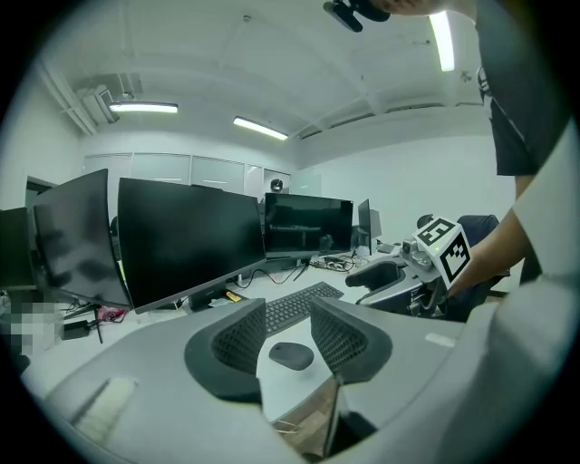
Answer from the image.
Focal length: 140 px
Along the optical axis, point (x=313, y=192) is offset behind point (x=293, y=265) by 2.6 m.
The depth gap between point (x=376, y=165) and the farther point (x=236, y=140) is 0.4 m.
Point (x=361, y=180) and point (x=236, y=140) are 3.0 m apart.
The segment joining point (x=217, y=149) and point (x=376, y=165) has a length of 3.4 m.
distance from point (x=351, y=111) to point (x=293, y=265) is roughly 3.7 m
From the lens, point (x=351, y=111) is about 2.4 m away.
The camera is separated from point (x=217, y=149) by 2.6 m.
